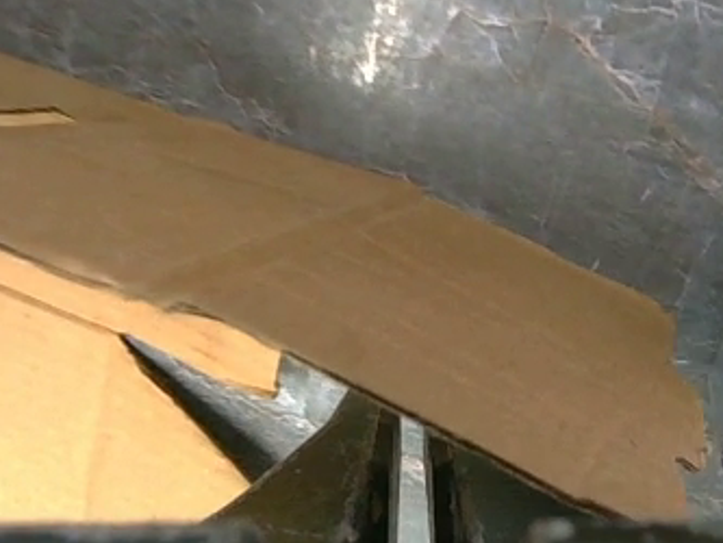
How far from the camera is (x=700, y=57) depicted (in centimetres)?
13.4

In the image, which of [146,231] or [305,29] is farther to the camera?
[305,29]

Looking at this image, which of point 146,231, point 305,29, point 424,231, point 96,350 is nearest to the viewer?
point 146,231

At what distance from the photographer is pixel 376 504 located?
0.283ft

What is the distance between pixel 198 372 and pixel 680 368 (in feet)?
0.319

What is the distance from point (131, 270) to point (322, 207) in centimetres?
4.6

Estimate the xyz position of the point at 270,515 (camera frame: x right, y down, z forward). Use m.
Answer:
(-0.009, 0.023, 0.082)

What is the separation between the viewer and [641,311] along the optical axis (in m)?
0.140

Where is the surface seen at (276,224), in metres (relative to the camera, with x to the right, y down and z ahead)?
(-0.011, -0.006, 0.115)

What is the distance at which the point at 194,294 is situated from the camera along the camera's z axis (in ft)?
0.281

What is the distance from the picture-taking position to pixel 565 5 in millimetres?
139

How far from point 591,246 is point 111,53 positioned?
0.101 meters

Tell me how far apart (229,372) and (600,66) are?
95 mm

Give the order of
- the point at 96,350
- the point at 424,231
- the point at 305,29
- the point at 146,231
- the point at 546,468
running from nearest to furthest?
1. the point at 546,468
2. the point at 146,231
3. the point at 424,231
4. the point at 305,29
5. the point at 96,350

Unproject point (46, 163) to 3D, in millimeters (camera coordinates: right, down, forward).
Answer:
(-40, -14, 112)

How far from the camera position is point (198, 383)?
0.183 m

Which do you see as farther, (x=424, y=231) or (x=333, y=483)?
(x=424, y=231)

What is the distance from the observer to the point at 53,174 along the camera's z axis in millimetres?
109

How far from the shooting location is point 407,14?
0.488 ft

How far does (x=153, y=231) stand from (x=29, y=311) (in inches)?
4.14

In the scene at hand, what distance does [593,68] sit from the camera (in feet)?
0.459

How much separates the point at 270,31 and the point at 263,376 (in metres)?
0.068

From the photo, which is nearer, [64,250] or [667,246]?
[64,250]
